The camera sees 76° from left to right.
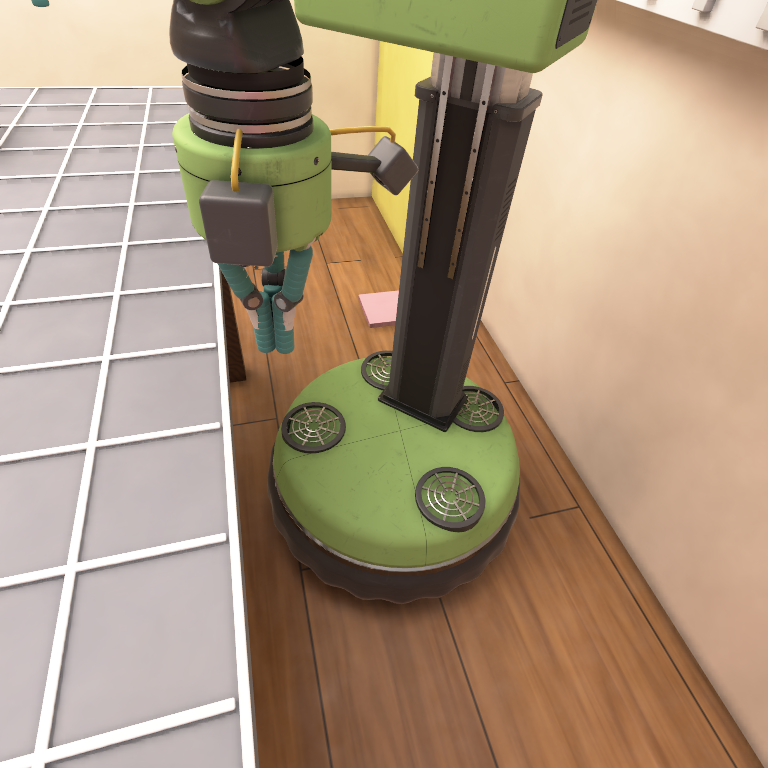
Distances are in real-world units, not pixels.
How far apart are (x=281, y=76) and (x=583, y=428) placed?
1.201 metres

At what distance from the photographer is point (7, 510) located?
1.117 ft

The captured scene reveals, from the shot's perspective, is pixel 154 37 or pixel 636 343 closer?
pixel 636 343

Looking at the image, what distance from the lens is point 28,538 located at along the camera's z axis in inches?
12.90

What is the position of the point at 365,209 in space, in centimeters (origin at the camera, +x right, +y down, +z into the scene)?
(-8.5, -80.4, 227.7)

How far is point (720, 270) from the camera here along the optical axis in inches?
32.78

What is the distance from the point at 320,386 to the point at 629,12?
0.963 meters

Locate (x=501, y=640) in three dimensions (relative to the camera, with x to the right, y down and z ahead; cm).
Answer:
(24.0, 52.5, 101.0)

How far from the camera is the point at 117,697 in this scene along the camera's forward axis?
269 millimetres

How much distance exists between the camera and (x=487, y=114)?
64.9 centimetres

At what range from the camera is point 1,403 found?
0.405 m

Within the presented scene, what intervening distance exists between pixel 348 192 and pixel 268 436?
57.03 inches

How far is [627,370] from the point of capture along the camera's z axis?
1.080 metres

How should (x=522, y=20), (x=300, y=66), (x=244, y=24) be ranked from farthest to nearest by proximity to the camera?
(x=522, y=20) > (x=300, y=66) > (x=244, y=24)

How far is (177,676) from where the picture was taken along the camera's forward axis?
0.278m

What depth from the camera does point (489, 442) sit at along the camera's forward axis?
1065 mm

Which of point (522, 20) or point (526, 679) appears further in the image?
point (526, 679)

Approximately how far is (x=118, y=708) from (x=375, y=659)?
2.638 ft

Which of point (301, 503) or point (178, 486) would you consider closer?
point (178, 486)

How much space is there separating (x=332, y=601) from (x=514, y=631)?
0.384 m

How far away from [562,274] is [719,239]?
44.4 centimetres

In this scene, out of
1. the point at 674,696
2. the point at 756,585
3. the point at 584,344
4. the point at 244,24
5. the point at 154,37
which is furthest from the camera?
the point at 154,37

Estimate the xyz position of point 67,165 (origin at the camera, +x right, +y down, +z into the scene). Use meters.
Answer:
(-0.459, -0.317, 0.716)
